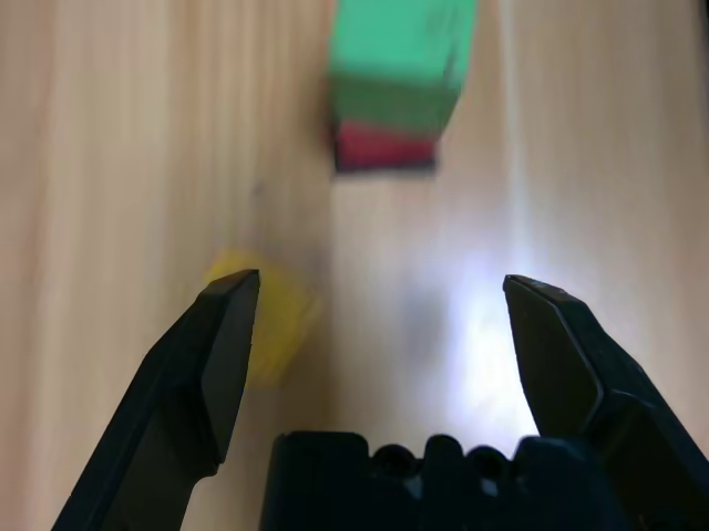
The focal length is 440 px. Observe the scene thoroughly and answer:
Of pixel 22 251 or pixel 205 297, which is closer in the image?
pixel 205 297

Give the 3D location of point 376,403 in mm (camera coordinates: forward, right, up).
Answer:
(185, 9, -57)

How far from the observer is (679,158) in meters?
0.190

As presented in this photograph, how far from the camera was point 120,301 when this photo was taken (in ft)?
0.644

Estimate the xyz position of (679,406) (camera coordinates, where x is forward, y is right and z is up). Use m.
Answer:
(0.178, 0.133, -0.056)

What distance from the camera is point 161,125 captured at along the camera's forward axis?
0.205m

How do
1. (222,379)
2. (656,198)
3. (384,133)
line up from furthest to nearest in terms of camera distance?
(656,198) → (384,133) → (222,379)

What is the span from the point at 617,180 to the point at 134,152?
0.721 feet

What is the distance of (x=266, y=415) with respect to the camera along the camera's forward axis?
18.7 cm

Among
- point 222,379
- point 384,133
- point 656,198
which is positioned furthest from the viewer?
point 656,198

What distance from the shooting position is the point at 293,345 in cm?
19.0

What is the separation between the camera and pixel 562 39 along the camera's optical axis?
7.86 inches

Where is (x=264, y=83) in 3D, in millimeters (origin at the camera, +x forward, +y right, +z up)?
(205, -42, 87)

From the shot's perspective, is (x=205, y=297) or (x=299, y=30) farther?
(x=299, y=30)

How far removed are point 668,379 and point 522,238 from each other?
0.083m

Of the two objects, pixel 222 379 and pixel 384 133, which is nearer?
pixel 222 379

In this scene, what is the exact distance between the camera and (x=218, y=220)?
198 millimetres

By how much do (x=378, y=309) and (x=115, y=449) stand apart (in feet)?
0.438

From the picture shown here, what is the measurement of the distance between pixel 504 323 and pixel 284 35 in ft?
0.549

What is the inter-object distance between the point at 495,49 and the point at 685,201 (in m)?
0.107

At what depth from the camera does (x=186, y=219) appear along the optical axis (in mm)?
199

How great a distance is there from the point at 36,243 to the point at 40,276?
0.051 ft

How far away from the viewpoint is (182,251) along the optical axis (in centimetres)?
19.8
